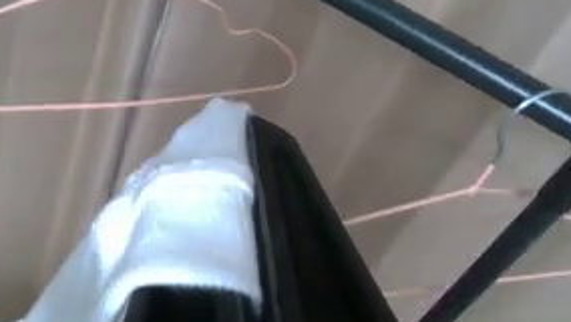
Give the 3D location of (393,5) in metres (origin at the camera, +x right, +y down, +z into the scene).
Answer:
(0.066, -0.099, 0.432)

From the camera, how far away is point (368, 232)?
2.932 ft

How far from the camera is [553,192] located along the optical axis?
452 millimetres

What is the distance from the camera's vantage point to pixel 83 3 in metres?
0.883

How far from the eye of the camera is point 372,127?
0.829 meters

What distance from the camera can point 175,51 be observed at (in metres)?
0.849

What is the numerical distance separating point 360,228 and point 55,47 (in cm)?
51.4

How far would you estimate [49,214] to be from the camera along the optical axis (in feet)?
3.918

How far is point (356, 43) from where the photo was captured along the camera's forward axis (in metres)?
0.768

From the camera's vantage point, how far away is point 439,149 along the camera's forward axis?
0.787 m

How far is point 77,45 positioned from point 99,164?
0.187 meters

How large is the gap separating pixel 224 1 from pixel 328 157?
0.247m

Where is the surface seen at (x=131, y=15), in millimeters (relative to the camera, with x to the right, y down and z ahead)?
(-203, -192, 844)

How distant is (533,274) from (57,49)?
2.335 ft

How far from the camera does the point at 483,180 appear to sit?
755 mm

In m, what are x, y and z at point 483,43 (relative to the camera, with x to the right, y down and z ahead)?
(0.202, -0.122, 0.721)
